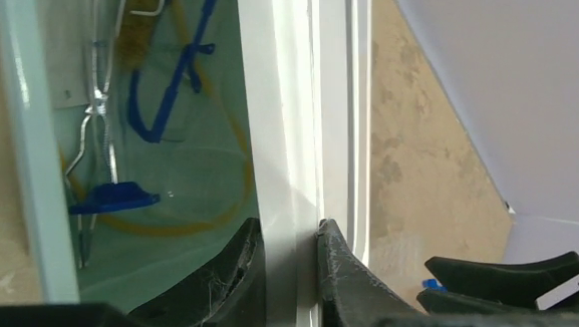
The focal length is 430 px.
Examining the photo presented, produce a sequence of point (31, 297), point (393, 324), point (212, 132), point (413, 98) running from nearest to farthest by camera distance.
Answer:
point (393, 324)
point (31, 297)
point (212, 132)
point (413, 98)

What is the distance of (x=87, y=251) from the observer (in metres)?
0.333

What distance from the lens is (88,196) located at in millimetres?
328

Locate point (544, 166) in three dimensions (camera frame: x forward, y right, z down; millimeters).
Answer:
(810, 500, 5)

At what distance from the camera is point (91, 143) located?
32.9cm

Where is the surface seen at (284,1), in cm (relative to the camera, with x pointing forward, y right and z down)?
(10.4, -0.1, -3.9)

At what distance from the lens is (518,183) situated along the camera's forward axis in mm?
912

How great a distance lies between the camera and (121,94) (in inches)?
13.42

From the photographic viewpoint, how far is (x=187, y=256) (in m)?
0.382

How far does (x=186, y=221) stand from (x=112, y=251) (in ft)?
0.203

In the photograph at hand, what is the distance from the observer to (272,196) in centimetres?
11.5

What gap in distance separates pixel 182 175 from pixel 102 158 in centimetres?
6.4

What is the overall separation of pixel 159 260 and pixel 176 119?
118 mm

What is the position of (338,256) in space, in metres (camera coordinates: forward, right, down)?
(0.103, 0.012, 0.022)

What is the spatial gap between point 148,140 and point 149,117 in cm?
1.9

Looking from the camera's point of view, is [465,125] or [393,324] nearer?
[393,324]

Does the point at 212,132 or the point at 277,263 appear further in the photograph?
the point at 212,132

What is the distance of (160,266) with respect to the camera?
0.366 m

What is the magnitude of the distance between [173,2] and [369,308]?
34.0cm

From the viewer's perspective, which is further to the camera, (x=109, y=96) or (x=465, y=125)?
(x=465, y=125)

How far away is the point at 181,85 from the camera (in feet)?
1.218

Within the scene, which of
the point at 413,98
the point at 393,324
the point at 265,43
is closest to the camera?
the point at 393,324

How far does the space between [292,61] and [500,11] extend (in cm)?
55.5
